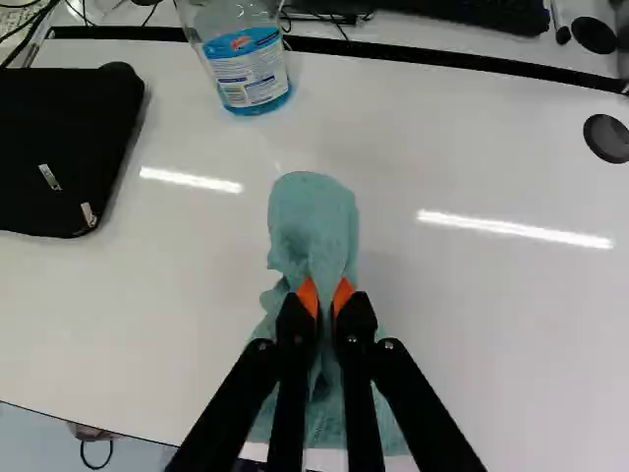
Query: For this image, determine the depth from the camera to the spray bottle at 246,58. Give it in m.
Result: Looks like 0.283 metres.
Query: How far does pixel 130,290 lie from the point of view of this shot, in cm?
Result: It's roughly 29.7 centimetres from the lens.
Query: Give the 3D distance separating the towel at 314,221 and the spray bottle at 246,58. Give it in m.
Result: The distance is about 0.268 metres.
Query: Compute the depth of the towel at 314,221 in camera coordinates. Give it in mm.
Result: Around 146 millimetres.
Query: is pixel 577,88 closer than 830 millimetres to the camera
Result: yes
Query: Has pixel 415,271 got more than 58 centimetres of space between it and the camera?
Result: no
